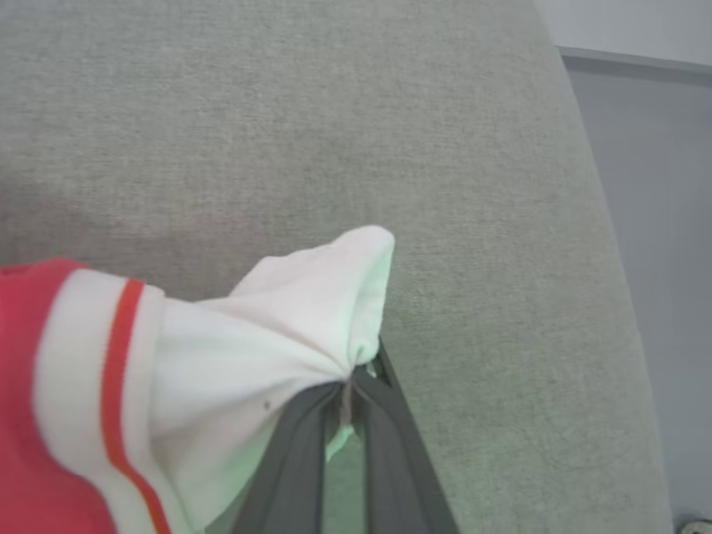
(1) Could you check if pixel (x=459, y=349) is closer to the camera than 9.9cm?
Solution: No
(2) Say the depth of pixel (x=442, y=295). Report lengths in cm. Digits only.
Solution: 18.4
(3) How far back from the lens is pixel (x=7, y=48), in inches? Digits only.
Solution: 6.6
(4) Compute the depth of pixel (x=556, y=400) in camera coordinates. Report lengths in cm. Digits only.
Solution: 18.6
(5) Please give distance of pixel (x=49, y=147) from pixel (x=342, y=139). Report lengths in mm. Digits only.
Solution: 139
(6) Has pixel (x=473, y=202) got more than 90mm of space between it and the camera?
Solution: Yes
